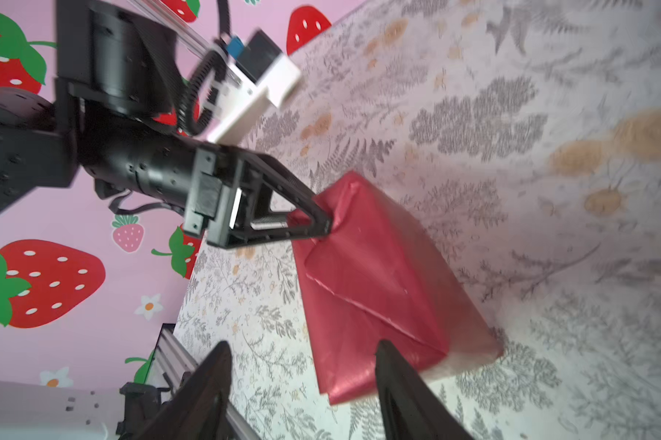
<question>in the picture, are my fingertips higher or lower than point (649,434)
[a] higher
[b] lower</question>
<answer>a</answer>
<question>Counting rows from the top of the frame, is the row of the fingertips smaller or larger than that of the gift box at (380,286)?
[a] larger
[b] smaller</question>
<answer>a</answer>
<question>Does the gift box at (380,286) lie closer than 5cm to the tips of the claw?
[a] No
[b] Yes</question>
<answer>a</answer>
